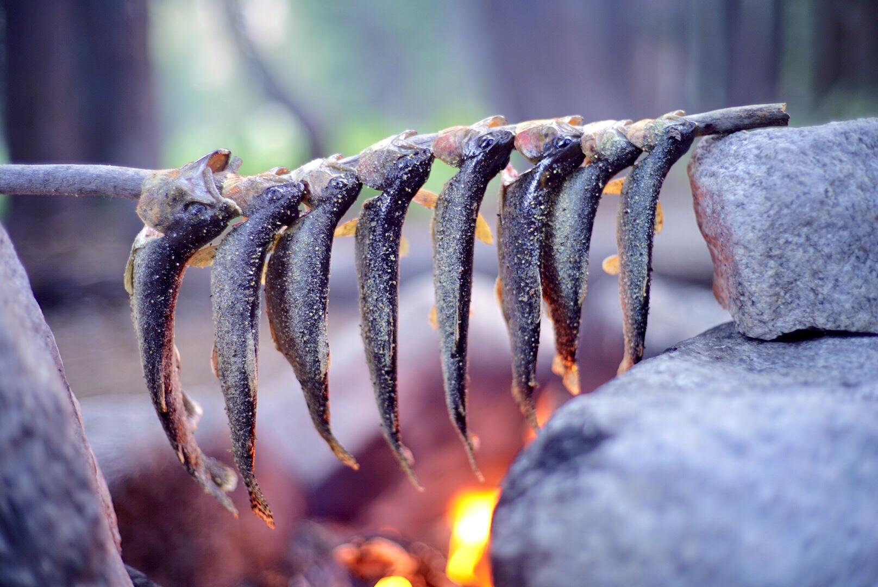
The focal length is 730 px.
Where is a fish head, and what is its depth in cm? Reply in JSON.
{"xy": [186, 194], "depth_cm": 33.4}
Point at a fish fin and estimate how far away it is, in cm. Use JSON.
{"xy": [135, 248], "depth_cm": 33.9}
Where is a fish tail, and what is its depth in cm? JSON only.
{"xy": [219, 481], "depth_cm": 38.1}
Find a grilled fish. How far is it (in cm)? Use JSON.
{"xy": [459, 249], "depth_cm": 35.7}
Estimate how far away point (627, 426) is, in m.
0.286
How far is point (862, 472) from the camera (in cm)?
27.2
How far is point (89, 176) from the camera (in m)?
0.340
